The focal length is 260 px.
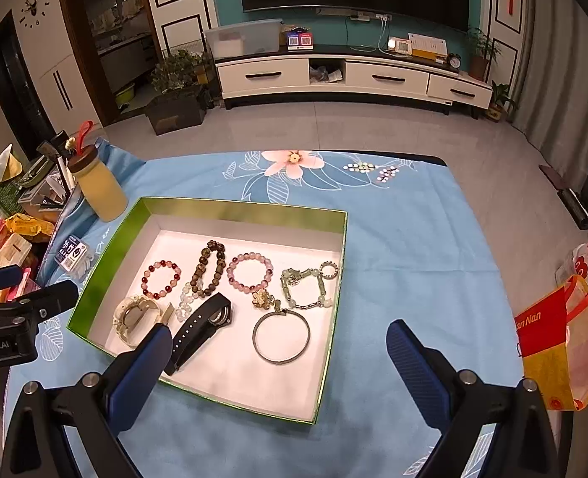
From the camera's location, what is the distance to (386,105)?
1.64 m

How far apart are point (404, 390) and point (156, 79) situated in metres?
2.17

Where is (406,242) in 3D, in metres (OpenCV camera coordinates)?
(0.154, 0.003, 0.331)

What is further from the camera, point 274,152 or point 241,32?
point 241,32

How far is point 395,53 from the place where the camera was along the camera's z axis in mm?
1391

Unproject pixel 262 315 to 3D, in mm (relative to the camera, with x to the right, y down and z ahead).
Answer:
(-34, 85, 277)

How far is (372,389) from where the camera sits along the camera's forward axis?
8.66 inches

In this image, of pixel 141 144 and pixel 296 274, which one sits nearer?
pixel 296 274

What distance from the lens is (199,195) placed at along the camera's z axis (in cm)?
41.7

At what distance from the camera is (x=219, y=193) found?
41.5cm

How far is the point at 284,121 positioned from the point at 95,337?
154.3 centimetres

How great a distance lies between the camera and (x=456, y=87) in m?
1.37

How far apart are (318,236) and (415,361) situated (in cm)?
23.1

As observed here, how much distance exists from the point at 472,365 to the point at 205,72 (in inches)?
80.72

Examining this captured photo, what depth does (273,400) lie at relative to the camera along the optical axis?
8.56 inches

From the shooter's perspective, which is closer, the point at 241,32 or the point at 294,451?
the point at 294,451

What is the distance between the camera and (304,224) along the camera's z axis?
11.60 inches

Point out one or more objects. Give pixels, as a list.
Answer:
- red-yellow bag [558,338]
- pink bead bracelet [249,271]
- green chain bracelet [306,285]
- red bead bracelet [161,278]
- metal bangle [281,337]
- dark bead bracelet [210,271]
